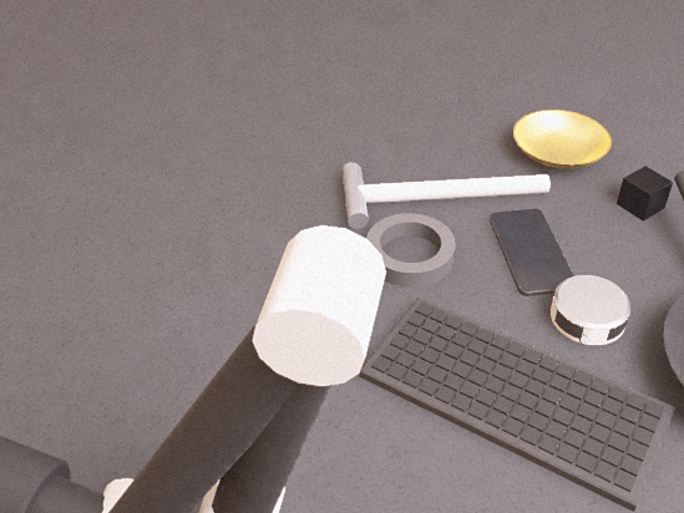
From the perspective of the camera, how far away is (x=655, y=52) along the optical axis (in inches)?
53.49

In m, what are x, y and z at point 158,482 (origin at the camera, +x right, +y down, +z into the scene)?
(-0.123, 0.152, 0.538)

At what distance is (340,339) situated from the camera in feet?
1.334

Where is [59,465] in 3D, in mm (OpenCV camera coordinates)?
(-223, 164, 635)

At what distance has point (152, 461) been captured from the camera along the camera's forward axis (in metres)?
0.548

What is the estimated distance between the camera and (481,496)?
0.743 meters

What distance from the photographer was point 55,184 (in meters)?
1.110

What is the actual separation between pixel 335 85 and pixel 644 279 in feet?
1.966

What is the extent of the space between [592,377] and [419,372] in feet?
0.598

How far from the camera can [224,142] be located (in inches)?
46.38

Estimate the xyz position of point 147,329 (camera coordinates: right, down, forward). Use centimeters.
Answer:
(-22.0, 8.3, 90.8)

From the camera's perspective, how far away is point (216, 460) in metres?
0.507

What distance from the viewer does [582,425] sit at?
778mm

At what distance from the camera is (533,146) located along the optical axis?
3.776ft
